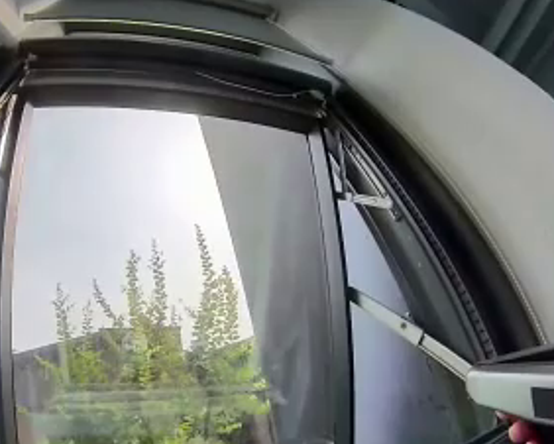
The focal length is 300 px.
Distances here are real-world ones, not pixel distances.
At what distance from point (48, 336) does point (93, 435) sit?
7.57 inches

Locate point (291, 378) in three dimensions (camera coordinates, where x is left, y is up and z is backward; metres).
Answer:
(-0.042, -0.317, -0.565)

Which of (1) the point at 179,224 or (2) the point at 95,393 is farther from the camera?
(1) the point at 179,224

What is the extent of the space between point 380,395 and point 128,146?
0.765m

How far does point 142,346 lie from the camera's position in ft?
1.455

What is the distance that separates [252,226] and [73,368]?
448 millimetres

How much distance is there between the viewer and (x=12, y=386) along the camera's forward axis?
1.003ft

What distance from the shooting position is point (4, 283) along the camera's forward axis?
1.150 ft

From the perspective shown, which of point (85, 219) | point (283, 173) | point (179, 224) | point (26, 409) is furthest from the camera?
point (283, 173)

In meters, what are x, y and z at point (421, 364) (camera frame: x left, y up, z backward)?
(-0.301, -0.261, -0.540)

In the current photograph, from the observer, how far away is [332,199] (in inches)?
27.69

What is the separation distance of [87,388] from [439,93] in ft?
2.717

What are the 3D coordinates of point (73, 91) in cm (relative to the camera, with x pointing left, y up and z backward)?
(39.4, 30.1, -53.9)

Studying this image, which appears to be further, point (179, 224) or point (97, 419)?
point (179, 224)

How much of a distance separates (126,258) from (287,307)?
1.121 feet

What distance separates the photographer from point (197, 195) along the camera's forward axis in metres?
0.607

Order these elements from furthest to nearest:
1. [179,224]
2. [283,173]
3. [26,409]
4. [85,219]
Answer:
[283,173]
[179,224]
[85,219]
[26,409]

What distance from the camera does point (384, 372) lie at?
0.604 meters

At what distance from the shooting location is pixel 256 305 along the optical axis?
1.908ft

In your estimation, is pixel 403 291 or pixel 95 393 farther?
pixel 403 291

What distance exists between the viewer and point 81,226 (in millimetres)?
472

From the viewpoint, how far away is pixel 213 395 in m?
0.473

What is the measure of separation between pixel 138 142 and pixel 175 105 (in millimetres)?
126
